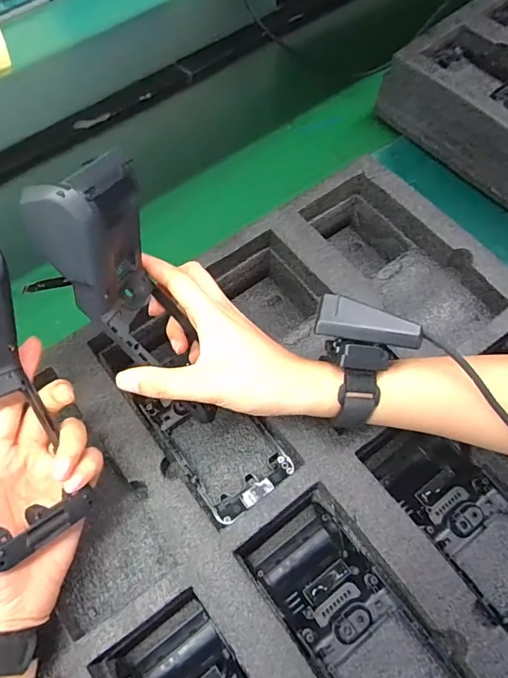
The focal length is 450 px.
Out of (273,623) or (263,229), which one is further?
(263,229)

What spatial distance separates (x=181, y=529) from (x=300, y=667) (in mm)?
116

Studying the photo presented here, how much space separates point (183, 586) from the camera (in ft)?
0.978

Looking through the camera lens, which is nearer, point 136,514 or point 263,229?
point 136,514

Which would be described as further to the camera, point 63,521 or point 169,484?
point 169,484

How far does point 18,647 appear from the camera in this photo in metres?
0.243

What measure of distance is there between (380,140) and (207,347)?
44.9 centimetres

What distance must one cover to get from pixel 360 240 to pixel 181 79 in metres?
0.399

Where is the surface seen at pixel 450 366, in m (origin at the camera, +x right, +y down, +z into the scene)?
(0.132, 0.019, 0.310)

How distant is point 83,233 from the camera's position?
0.824 ft

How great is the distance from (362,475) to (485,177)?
0.405 meters

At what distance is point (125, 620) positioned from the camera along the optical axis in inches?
11.42

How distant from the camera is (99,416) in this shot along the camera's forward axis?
35.8 centimetres

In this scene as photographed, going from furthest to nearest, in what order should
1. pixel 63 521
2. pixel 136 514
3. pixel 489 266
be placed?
pixel 489 266 > pixel 136 514 > pixel 63 521

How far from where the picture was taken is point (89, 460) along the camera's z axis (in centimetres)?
28.6

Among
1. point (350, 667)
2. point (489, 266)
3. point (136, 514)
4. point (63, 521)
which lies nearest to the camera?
point (63, 521)

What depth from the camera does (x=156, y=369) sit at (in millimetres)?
297

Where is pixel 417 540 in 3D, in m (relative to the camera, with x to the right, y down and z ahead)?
(0.114, 0.142, 0.313)

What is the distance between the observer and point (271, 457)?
358mm

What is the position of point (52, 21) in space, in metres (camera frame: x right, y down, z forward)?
(-0.399, -0.621, 0.931)

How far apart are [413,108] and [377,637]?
0.564 m

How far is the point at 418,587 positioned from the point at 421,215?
322mm

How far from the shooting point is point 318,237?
1.438 feet
